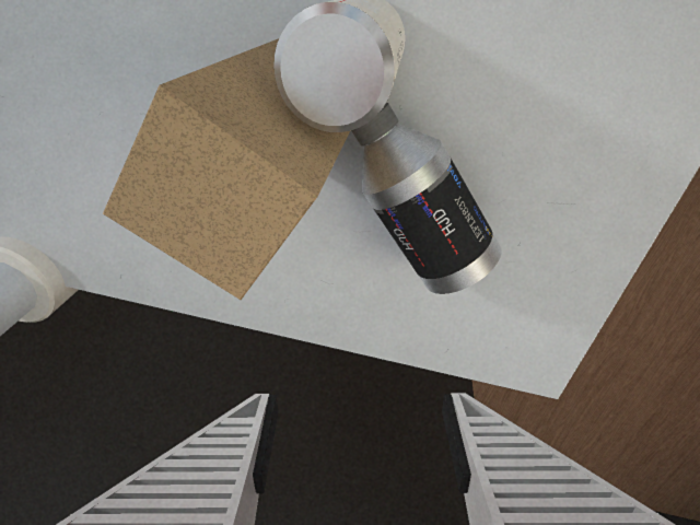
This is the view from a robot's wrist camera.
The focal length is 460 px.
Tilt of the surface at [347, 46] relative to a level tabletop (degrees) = 0
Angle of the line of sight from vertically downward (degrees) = 32
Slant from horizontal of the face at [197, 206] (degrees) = 0
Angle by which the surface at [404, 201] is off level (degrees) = 6
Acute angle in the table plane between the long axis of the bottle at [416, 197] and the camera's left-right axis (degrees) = 56
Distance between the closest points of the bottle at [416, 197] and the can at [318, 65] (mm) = 12
